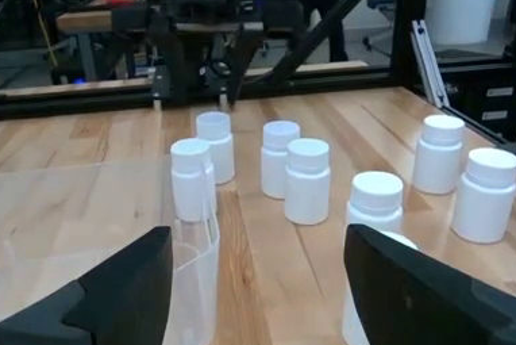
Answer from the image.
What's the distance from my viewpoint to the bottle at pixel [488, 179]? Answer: 33.5 cm, roughly.
